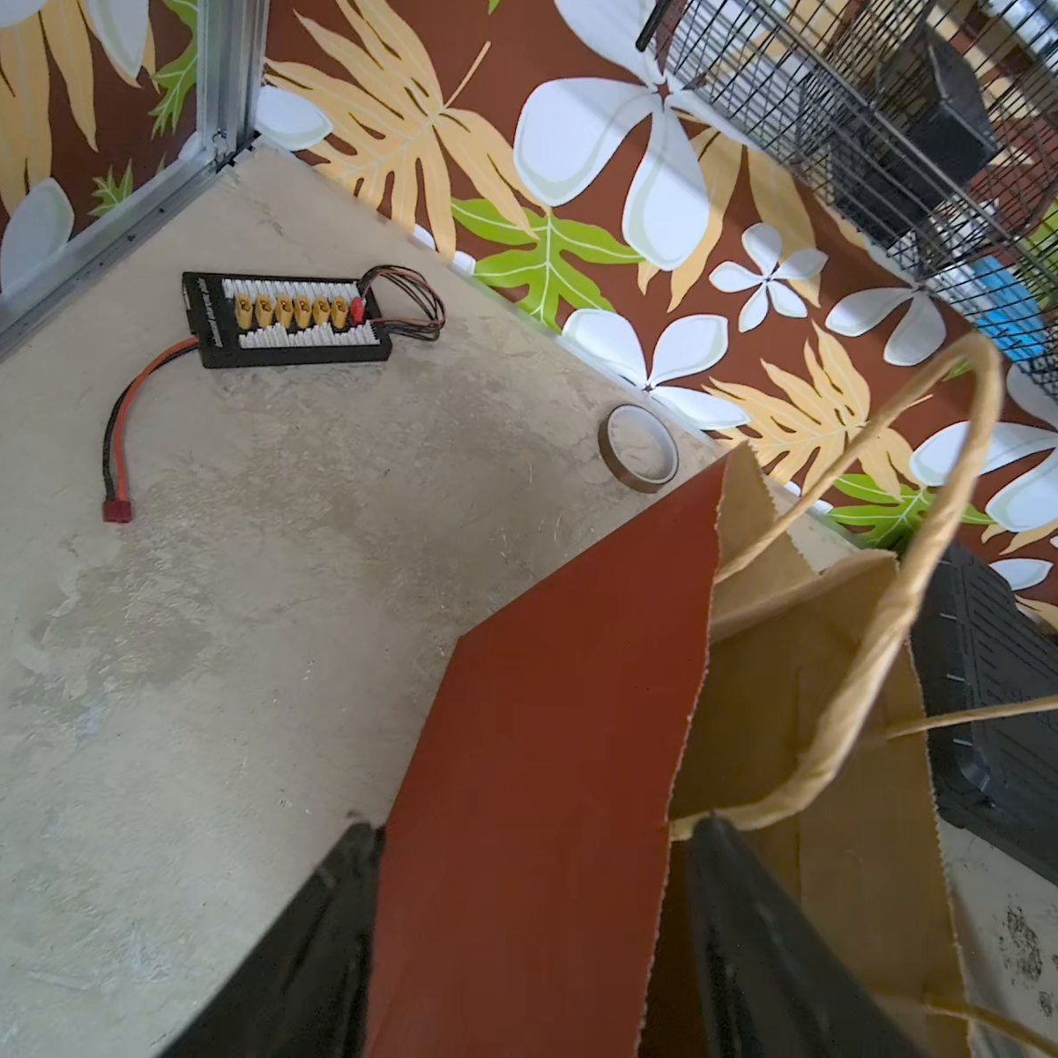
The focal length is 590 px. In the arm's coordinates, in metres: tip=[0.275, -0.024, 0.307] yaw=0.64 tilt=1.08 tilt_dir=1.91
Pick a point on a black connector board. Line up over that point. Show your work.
Black connector board: at (303, 343)
Where the gripper would land: (285, 884)
Gap right in the picture ≈ -0.059 m, ignoring height (the point only appears right of the landing spot because of the viewpoint)
Gap up in the picture ≈ 0.331 m
Picture right, in the arm's axes = (cos(yaw), sin(yaw)) = (cos(0.64), sin(0.64)) = (0.802, 0.597)
Picture up, in the arm's axes = (-sin(yaw), cos(yaw)) = (-0.597, 0.802)
Move = gap right × picture right + gap up × picture up = -0.059 × (0.802, 0.597) + 0.331 × (-0.597, 0.802) = (-0.245, 0.230) m
Target = tip + move = (0.275, -0.024) + (-0.245, 0.230) = (0.030, 0.206) m
Distance to move = √((-0.245)² + 0.230²) = 0.336 m
Lined up before the move (within 0.02 m)? 0.336 ≥ 0.02, so no
